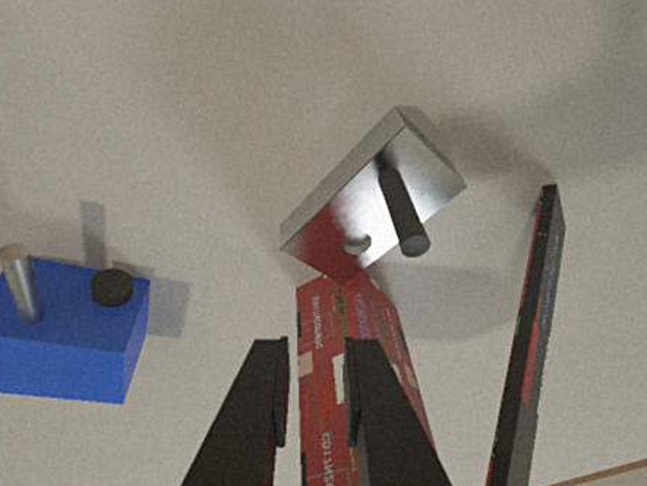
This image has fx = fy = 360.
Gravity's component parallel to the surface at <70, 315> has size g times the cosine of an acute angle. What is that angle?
0°
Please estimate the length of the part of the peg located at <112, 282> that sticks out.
10 mm
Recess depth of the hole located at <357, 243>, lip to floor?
7 mm
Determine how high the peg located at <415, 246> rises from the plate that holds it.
50 mm
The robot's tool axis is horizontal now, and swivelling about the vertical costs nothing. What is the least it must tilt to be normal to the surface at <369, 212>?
90°
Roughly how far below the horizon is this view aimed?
49°
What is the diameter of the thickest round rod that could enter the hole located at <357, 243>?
17 mm
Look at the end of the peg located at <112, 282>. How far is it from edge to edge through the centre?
24 mm
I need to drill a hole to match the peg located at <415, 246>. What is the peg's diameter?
12 mm
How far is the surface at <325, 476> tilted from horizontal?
90°
